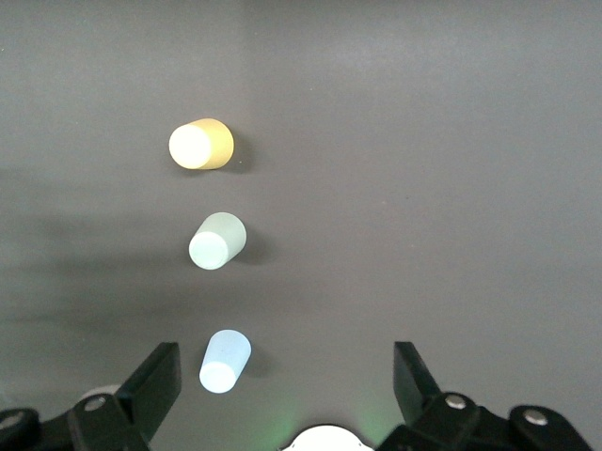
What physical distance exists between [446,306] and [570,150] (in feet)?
0.999

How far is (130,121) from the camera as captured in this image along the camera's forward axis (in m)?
0.549

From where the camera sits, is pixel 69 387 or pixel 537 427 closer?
pixel 537 427

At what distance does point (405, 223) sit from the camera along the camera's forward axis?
0.578 meters

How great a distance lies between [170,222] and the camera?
0.591m

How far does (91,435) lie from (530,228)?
2.091 feet

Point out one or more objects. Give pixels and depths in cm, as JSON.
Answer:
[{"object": "blue cup", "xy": [226, 360], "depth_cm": 56.7}]

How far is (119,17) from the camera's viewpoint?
51.1 cm

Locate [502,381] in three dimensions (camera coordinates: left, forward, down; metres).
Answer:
(-0.359, 0.649, 0.278)

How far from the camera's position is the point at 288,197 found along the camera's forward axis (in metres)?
0.573

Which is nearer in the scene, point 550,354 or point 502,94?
point 502,94

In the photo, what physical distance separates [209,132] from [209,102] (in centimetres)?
7.8

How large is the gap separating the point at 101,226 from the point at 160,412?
54.8cm

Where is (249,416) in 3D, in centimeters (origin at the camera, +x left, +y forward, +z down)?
(10.2, 68.9, 36.2)

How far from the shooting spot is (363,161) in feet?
1.817

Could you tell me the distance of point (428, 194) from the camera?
1.852ft

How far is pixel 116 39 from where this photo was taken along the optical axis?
1.702 ft

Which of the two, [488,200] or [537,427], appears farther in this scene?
[488,200]
